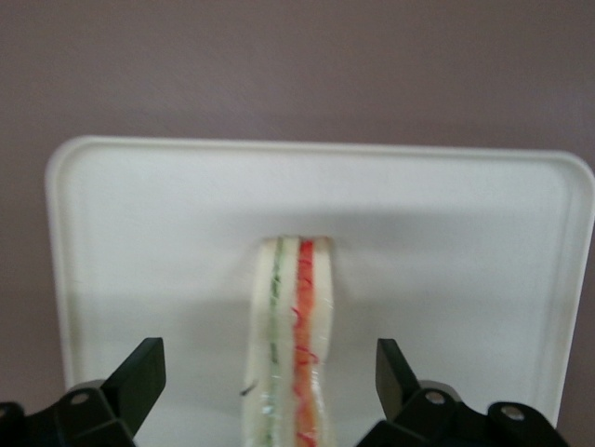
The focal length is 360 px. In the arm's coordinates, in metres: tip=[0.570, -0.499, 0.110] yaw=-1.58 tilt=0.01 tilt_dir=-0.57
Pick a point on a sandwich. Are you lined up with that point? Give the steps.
Sandwich: at (293, 345)
Spot straight below the gripper: (279, 297)
Offset right in the image ≈ 0.008 m
Offset up in the image ≈ -0.028 m
Image right, in the arm's axes = (cos(yaw), sin(yaw)) = (cos(-1.58), sin(-1.58)) = (-0.009, -1.000)
Image up, in the arm's axes = (-sin(yaw), cos(yaw)) = (1.000, -0.009)
Move = offset right · image right + offset up · image up = 0.008 · (-0.009, -1.000) + (-0.028) · (1.000, -0.009) = (-0.028, -0.008) m
Goal = tip + move = (0.570, -0.499) + (-0.028, -0.008) = (0.542, -0.507) m
Distance to move = √((-0.028)² + (-0.008)²) = 0.029 m
Lined up (within 0.02 m)? 0.029 ≥ 0.02, so no
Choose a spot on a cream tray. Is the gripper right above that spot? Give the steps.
Cream tray: at (158, 243)
Spot straight below the gripper: (279, 297)
Offset right in the image ≈ -0.090 m
Offset up in the image ≈ 0.026 m
Image right, in the arm's axes = (cos(yaw), sin(yaw)) = (cos(-1.58), sin(-1.58)) = (-0.009, -1.000)
Image up, in the arm's axes = (-sin(yaw), cos(yaw)) = (1.000, -0.009)
Move = offset right · image right + offset up · image up = -0.090 · (-0.009, -1.000) + 0.026 · (1.000, -0.009) = (0.027, 0.090) m
Goal = tip + move = (0.570, -0.499) + (0.027, 0.090) = (0.597, -0.409) m
Distance to move = √(0.027² + 0.090²) = 0.094 m
Lined up (within 0.02 m)? 0.094 ≥ 0.02, so no
